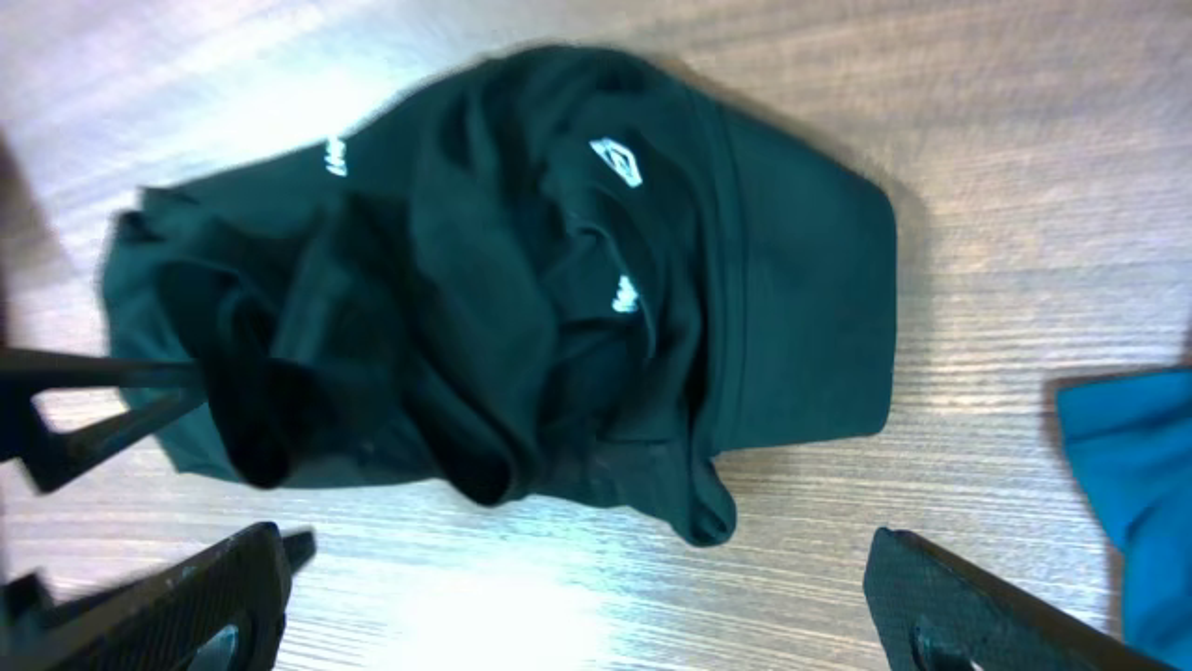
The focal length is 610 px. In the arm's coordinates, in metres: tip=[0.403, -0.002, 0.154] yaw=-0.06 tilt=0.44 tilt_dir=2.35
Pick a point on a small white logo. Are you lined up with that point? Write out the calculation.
Small white logo: pixel (609, 150)
Going straight down, the gripper lands at: (710, 387)
Error right in the picture ≈ -0.036 m
Error up in the picture ≈ 0.082 m
Picture right, in the arm's axes = (cos(yaw), sin(yaw)) = (cos(-0.06), sin(-0.06)) = (0.998, -0.060)
Picture up, in the arm's axes = (-sin(yaw), cos(yaw)) = (0.060, 0.998)
Move = error right × picture right + error up × picture up = -0.036 × (0.998, -0.060) + 0.082 × (0.060, 0.998) = (-0.031, 0.084) m
New position = tip + move = (0.403, -0.002) + (-0.031, 0.084) = (0.372, 0.082) m
Distance to move = √((-0.031)² + 0.084²) = 0.090 m
Lined up (within 0.02 m)? 0.090 ≥ 0.02, so no
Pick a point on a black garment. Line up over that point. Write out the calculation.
Black garment: pixel (535, 295)
Going straight down, the gripper lands at: (710, 387)
Error right in the picture ≈ -0.064 m
Error up in the picture ≈ 0.031 m
Picture right, in the arm's axes = (cos(yaw), sin(yaw)) = (cos(-0.06), sin(-0.06)) = (0.998, -0.060)
Picture up, in the arm's axes = (-sin(yaw), cos(yaw)) = (0.060, 0.998)
Move = error right × picture right + error up × picture up = -0.064 × (0.998, -0.060) + 0.031 × (0.060, 0.998) = (-0.062, 0.035) m
New position = tip + move = (0.403, -0.002) + (-0.062, 0.035) = (0.341, 0.033) m
Distance to move = √((-0.062)² + 0.035²) = 0.071 m
Lined up to begin with (within 0.02 m)? 0.071 ≥ 0.02, so no
